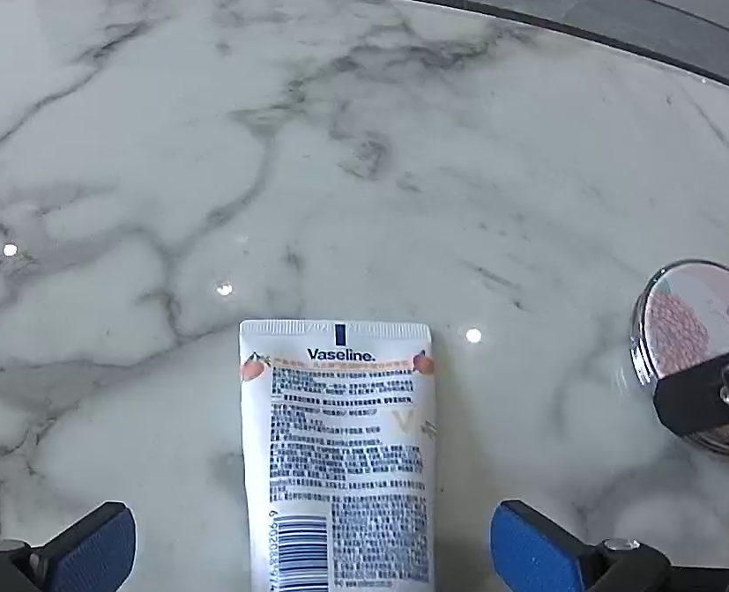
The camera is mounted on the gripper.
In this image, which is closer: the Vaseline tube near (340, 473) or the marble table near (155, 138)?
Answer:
The Vaseline tube.
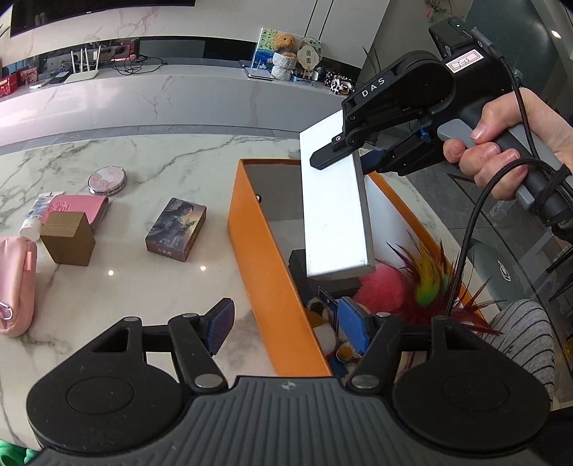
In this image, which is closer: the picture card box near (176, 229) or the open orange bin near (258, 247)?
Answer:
The open orange bin.
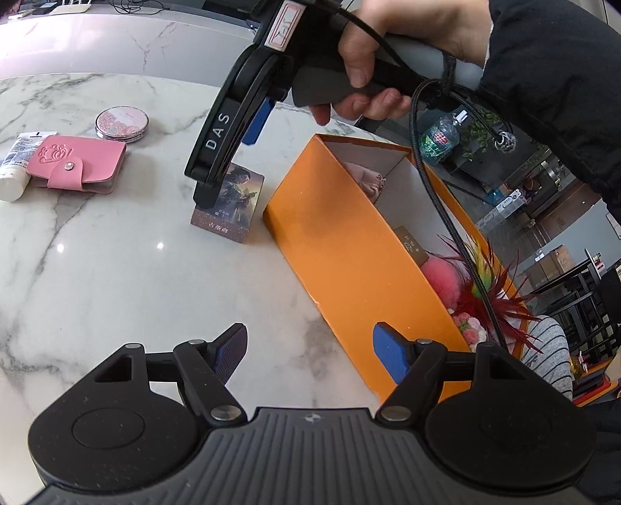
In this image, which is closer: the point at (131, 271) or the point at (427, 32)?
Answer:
The point at (427, 32).
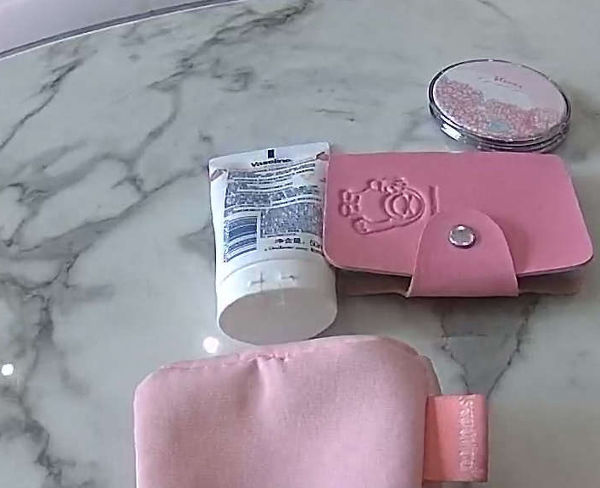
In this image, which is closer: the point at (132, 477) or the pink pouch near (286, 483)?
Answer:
The pink pouch near (286, 483).
